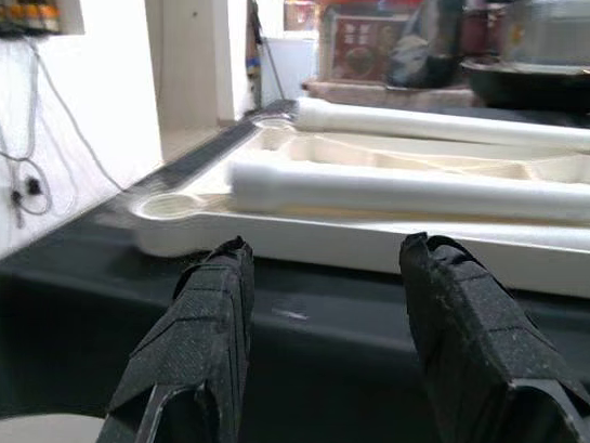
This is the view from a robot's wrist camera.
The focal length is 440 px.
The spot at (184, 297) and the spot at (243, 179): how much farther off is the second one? about 23.8 centimeters
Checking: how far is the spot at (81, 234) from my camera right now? about 39.0 centimeters
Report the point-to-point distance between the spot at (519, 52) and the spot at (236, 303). about 110.6 centimeters
